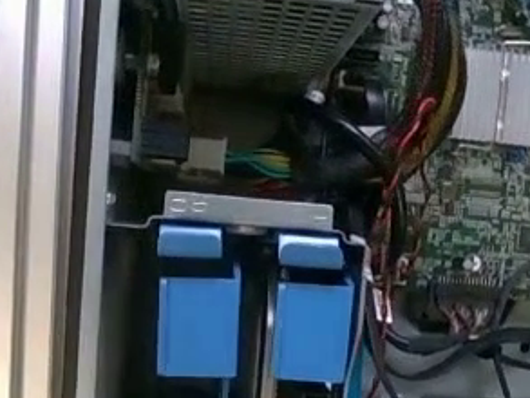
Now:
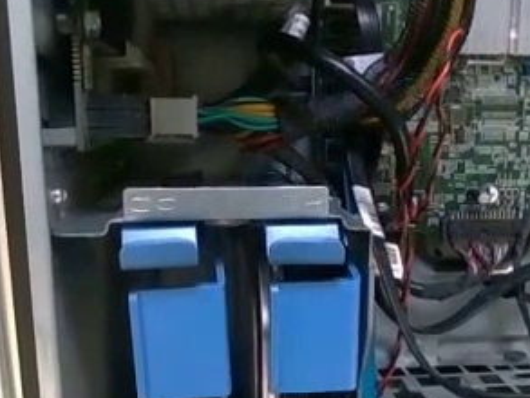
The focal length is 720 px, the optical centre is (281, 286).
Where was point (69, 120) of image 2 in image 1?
[127, 136]
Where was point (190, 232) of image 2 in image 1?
[216, 232]
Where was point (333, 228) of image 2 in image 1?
[334, 241]
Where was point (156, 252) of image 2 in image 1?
[187, 243]
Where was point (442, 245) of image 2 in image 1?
[428, 306]
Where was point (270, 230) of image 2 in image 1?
[282, 237]
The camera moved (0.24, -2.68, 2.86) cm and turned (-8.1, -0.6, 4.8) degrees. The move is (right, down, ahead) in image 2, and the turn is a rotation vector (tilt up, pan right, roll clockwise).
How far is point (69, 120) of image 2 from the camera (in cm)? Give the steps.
In image 1: (127, 136)
Lens distortion: small
With the camera's turn undone = (127, 136) rotated by (8.1, 0.6, -4.8) degrees = (112, 40)
Parallax in y = 40 - 120 = -80 px
Pixels from centre = 40 - 286 = -246 px
Depth = (focal length * move down - pixels from centre * move ahead) / parallax = (720 * (-2.68) - (-246) * 2.86) / (-80) = (-1929.6 - (-703.56)) / (-80) = -1226.04 / (-80) = 15.3 cm
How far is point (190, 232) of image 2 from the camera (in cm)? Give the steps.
In image 1: (216, 232)
Lens distortion: small
With the camera's turn undone = (216, 232) rotated by (8.1, 0.6, -4.8) degrees = (214, 134)
Parallax in y = 134 - 232 = -98 px
Pixels from centre = 134 - 286 = -152 px
Depth = (focal length * move down - pixels from centre * move ahead) / parallax = (720 * (-2.68) - (-152) * 2.86) / (-98) = (-1929.6 - (-434.72)) / (-98) = -1494.88 / (-98) = 15.3 cm
